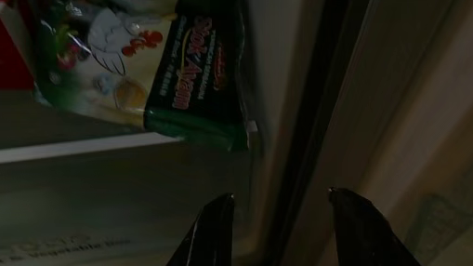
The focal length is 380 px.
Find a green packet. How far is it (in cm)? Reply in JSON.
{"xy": [147, 59], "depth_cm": 31.7}
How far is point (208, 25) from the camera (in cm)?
35.0
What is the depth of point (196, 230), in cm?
8.8
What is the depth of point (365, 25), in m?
0.15
